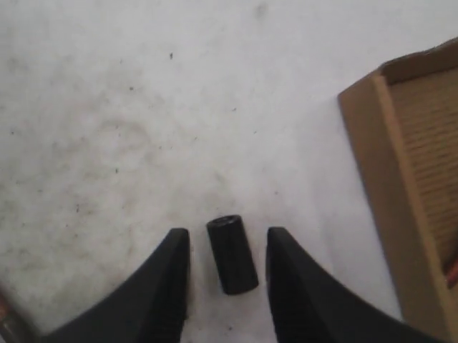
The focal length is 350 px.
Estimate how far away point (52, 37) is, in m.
0.168
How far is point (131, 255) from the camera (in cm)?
16.4
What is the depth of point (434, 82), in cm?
19.2
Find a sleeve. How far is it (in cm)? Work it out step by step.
Pixel: (232, 255)
Opposite edges: (222, 216), (242, 293)
Apparent size = √((242 - 222)² + (293 - 216)²) = 80 px
Real size ≈ 3.5 cm
Distance = focal length × real size / apparent size = 350 × 3.5 / 80 = 15.3 cm
